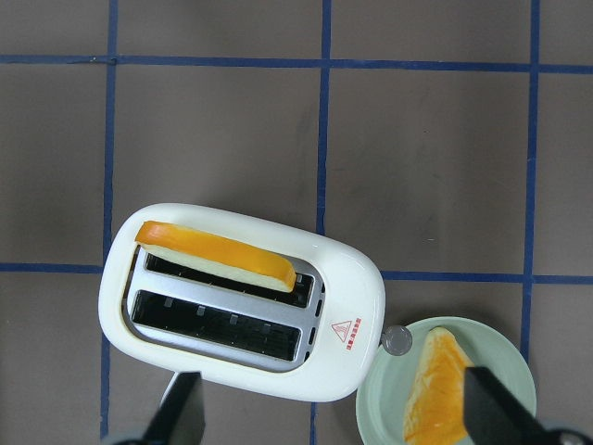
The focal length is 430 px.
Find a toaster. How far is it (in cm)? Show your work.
Location: (303, 343)
Opposite edges: (104, 267), (380, 336)
Span in the image = sqrt((380 - 104)^2 + (336 - 267)^2) = 284 px
Actual span ≈ 22.3 cm
Distance from the camera = focal length * actual span / span in the image = 430 * 22.3 / 284 = 33.8 cm
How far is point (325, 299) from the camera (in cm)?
33.2
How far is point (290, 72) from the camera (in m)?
0.491
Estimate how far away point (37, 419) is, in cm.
50.3
